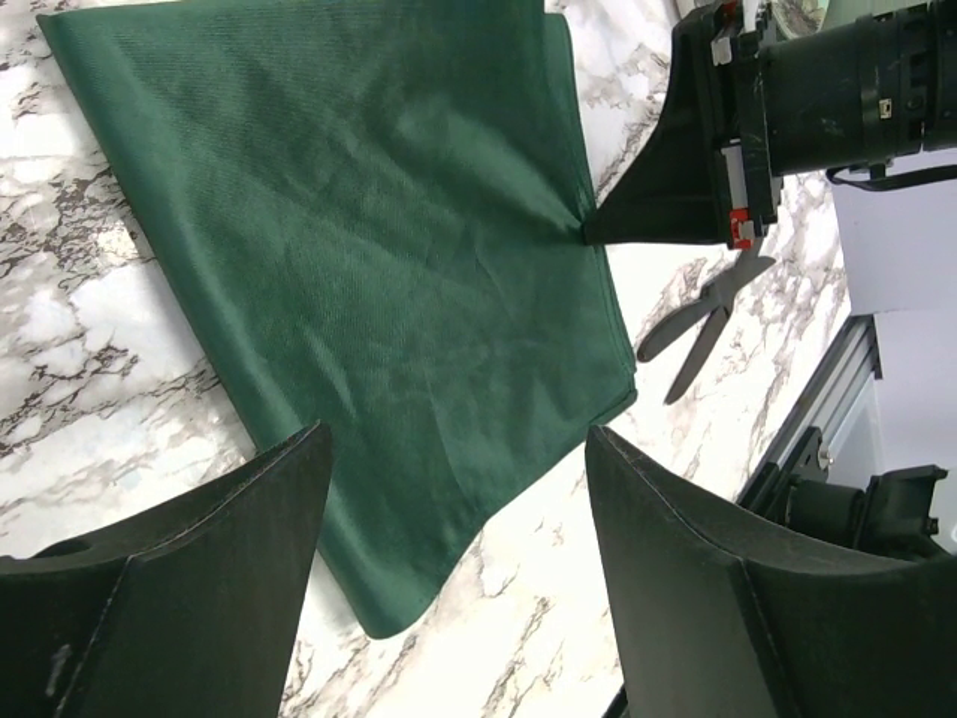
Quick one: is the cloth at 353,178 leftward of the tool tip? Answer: Yes.
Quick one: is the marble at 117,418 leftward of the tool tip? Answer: Yes.
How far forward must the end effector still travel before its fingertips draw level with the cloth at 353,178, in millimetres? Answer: 142mm.
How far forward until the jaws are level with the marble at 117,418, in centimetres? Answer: 3.2cm.
